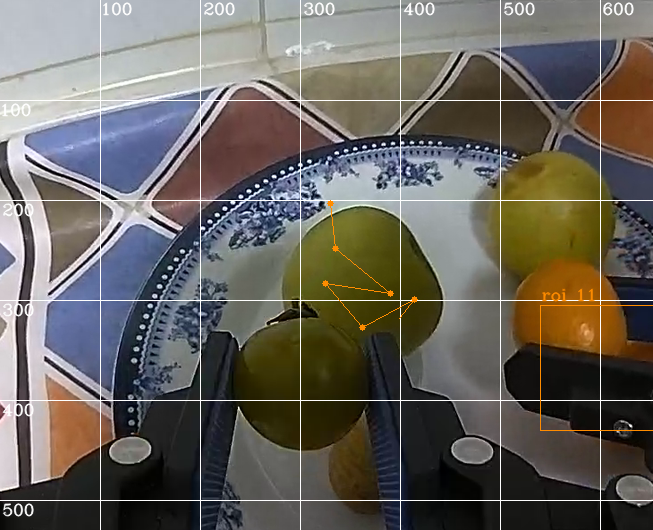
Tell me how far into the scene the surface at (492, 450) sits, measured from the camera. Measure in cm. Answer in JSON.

{"value_cm": 8.0}

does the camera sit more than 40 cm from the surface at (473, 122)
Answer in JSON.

{"value": false}

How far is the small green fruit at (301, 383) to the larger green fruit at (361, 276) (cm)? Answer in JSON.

{"value_cm": 5.7}

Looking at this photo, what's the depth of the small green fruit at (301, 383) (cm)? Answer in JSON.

{"value_cm": 10.2}

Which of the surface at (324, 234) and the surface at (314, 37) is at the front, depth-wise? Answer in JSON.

{"value": "surface at (324, 234)"}

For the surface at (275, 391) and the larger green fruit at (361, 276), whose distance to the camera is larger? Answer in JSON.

{"value": "larger green fruit at (361, 276)"}

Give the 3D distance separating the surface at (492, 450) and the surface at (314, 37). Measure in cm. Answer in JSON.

{"value_cm": 20.4}

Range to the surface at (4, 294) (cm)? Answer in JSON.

{"value_cm": 19.3}

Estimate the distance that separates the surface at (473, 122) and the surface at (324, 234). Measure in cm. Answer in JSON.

{"value_cm": 12.6}

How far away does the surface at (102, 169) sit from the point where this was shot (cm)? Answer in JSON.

{"value_cm": 20.7}

